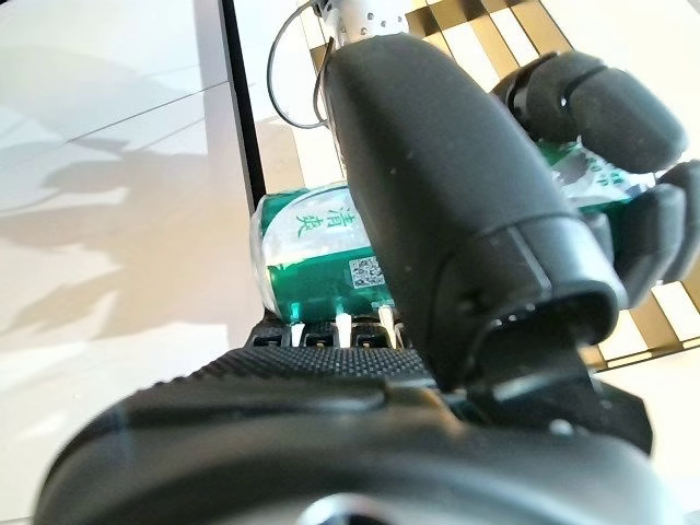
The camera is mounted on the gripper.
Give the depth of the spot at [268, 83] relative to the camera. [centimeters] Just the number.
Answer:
36.7
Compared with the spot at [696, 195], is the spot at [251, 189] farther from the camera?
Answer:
Yes
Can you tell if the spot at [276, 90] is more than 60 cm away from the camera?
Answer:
No
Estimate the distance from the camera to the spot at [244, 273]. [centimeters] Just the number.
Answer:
31.2
